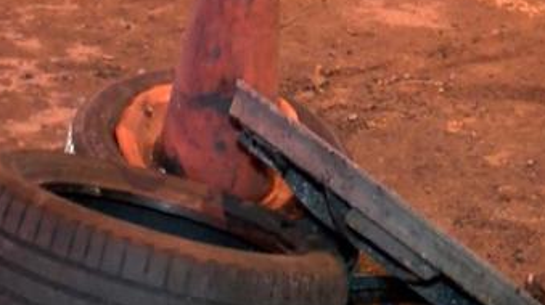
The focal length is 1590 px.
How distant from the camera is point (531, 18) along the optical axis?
20.5 feet

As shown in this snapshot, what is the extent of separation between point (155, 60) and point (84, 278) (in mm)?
2646

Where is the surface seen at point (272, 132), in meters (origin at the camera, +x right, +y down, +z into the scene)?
(0.00, -0.04, 3.48)

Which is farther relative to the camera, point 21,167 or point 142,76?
point 142,76

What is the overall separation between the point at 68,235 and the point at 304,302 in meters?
0.49

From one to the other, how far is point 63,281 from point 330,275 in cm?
54

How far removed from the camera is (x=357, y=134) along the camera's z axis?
5.07m

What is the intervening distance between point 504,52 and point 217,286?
300 cm

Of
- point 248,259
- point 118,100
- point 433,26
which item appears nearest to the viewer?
point 248,259

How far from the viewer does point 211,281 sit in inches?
122

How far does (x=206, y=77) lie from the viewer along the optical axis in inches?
158

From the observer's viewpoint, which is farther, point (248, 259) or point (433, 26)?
point (433, 26)

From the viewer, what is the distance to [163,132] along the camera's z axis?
13.5 feet

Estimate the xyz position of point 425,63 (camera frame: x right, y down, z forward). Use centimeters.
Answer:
(55, -32, 576)

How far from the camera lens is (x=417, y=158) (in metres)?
4.90

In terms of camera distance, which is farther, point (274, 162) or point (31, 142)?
point (31, 142)

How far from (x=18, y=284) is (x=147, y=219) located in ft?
1.53

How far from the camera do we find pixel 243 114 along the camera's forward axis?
3.52 m

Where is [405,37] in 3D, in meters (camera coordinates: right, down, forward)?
(0.51, -0.44, 6.03)

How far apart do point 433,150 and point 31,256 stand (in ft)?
6.71

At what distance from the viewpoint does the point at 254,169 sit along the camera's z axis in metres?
4.02

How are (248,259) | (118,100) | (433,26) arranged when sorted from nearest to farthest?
1. (248,259)
2. (118,100)
3. (433,26)

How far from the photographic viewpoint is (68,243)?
315cm
